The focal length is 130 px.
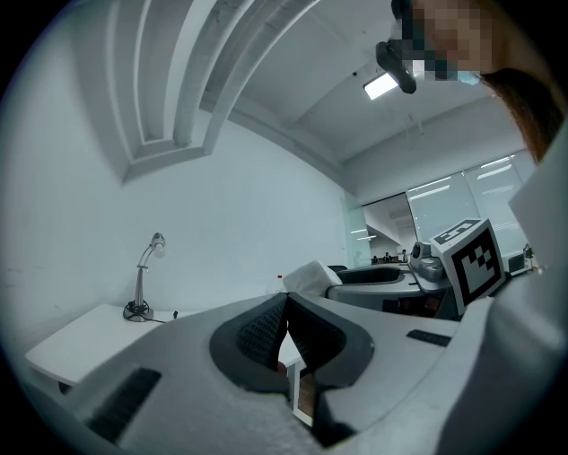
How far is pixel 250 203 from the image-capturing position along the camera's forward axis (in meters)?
1.066

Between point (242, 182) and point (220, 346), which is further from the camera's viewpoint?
point (242, 182)

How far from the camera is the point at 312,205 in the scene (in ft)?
5.128

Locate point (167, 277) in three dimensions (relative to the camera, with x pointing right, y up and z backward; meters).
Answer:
(-0.672, -0.289, -0.615)

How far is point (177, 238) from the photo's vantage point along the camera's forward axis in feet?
2.287

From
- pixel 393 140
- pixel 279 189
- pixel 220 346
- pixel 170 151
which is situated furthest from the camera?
pixel 393 140

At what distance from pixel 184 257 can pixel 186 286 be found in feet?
0.584

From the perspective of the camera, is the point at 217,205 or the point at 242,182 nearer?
the point at 217,205

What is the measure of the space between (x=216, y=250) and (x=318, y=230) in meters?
1.096

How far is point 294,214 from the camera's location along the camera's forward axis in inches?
53.01

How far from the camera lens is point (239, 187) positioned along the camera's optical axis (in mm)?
1030

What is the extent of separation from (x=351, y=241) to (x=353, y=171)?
64.42 inches

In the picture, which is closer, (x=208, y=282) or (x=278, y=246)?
(x=208, y=282)

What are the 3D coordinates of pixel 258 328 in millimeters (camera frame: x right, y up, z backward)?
(-15, -60, -68)

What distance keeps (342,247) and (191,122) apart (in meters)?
2.067

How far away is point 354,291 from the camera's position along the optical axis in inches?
4.65

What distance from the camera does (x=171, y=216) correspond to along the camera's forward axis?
69.7 cm

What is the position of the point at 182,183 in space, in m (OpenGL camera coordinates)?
(-0.682, 0.296, -0.767)

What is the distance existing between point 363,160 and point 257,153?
2.423 meters

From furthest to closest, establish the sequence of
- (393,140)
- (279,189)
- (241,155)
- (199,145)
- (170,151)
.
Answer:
(393,140), (279,189), (241,155), (199,145), (170,151)

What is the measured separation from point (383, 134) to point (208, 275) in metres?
3.424

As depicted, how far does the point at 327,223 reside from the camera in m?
1.672

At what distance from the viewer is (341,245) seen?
1795 mm
